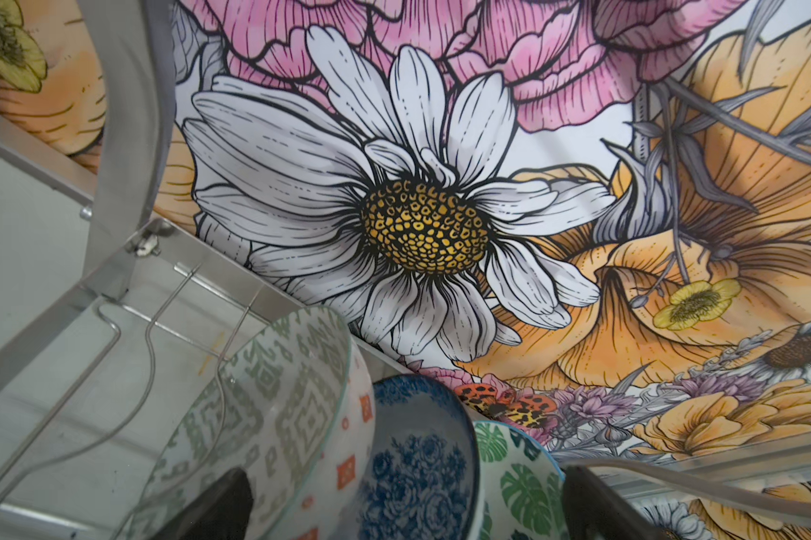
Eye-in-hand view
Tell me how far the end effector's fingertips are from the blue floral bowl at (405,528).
About 12.0 centimetres
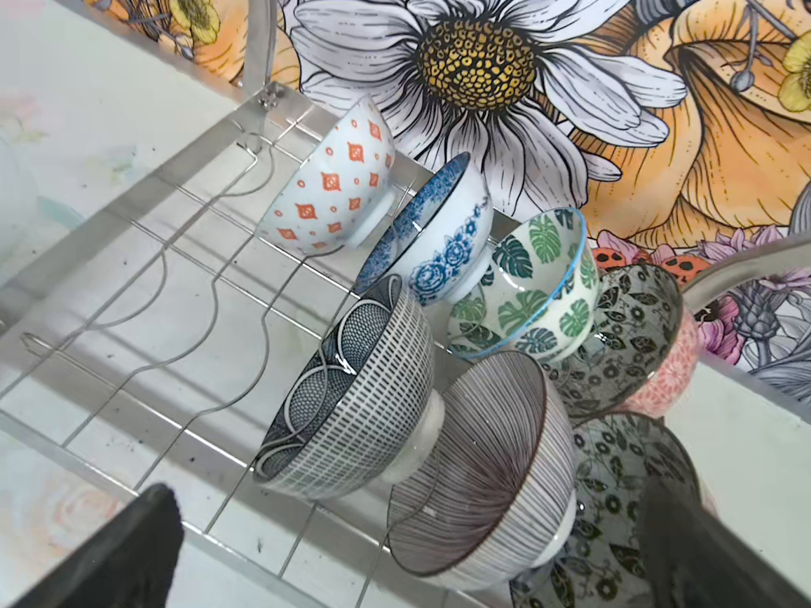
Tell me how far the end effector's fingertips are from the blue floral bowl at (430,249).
About 18.5 centimetres
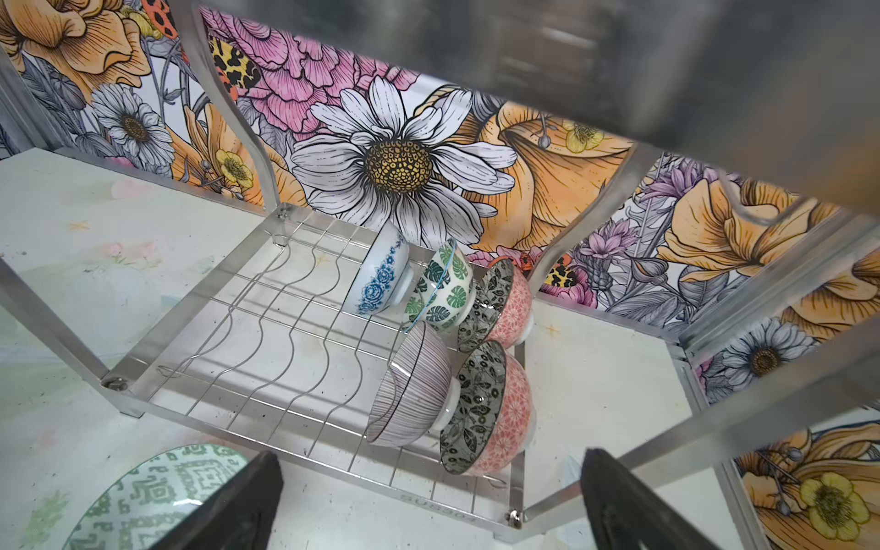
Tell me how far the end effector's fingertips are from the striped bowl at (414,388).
About 14.8 centimetres
